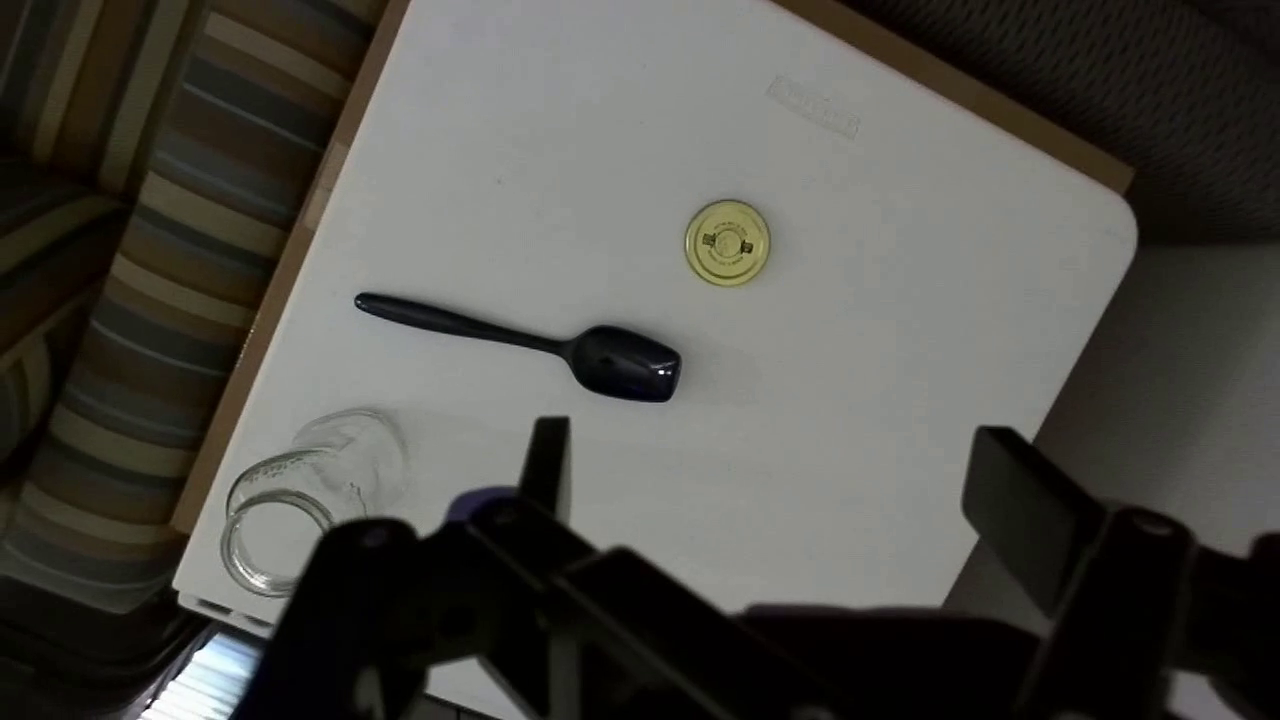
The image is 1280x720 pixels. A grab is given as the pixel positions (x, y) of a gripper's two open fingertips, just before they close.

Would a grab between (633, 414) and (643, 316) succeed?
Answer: Yes

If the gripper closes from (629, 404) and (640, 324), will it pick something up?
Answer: Yes

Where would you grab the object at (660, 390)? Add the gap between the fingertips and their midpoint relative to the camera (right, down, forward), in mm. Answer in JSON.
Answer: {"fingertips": [[612, 411], [632, 314]], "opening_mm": 79, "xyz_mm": [-15, 0, 579]}

